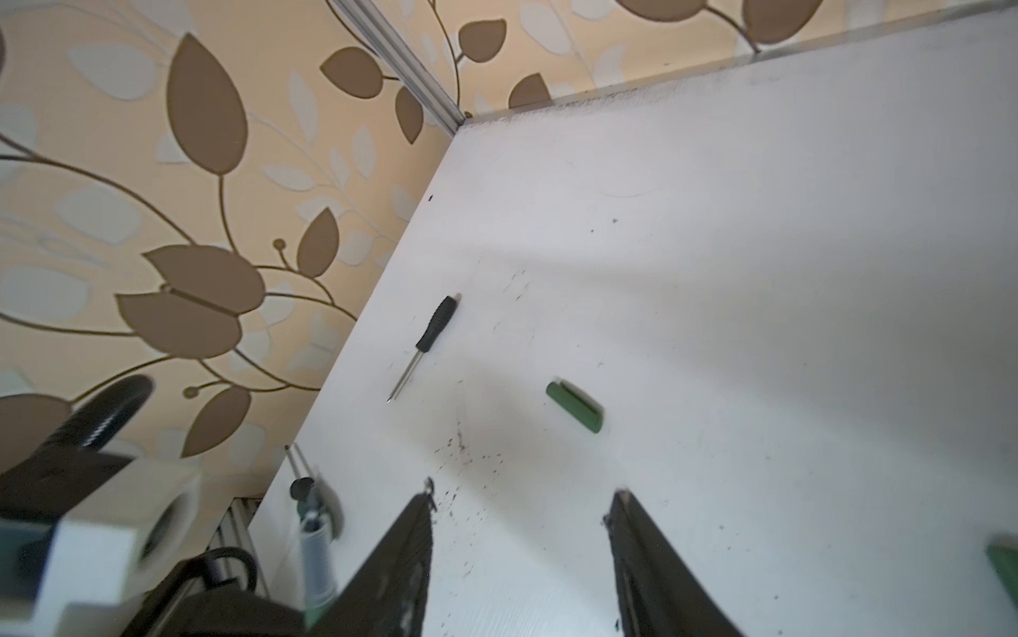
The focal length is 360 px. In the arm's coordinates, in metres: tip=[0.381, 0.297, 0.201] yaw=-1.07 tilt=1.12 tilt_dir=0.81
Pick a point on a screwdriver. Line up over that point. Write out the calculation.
Screwdriver: pixel (440, 319)
Where the gripper would land: (678, 533)
Offset right in the picture ≈ -0.231 m
Offset up in the picture ≈ 0.220 m
Picture right, in the arm's axes = (cos(yaw), sin(yaw)) = (cos(-1.07), sin(-1.07)) = (0.480, -0.877)
Picture up, in the arm's axes = (-sin(yaw), cos(yaw)) = (0.877, 0.480)
Move = offset right · picture right + offset up · picture up = -0.231 · (0.480, -0.877) + 0.220 · (0.877, 0.480) = (0.082, 0.308) m
Target = tip + move = (0.381, 0.297) + (0.082, 0.308) = (0.463, 0.605) m
Distance to move = √(0.082² + 0.308²) = 0.319 m
Lined up to begin with (within 0.02 m)? 0.319 ≥ 0.02, so no
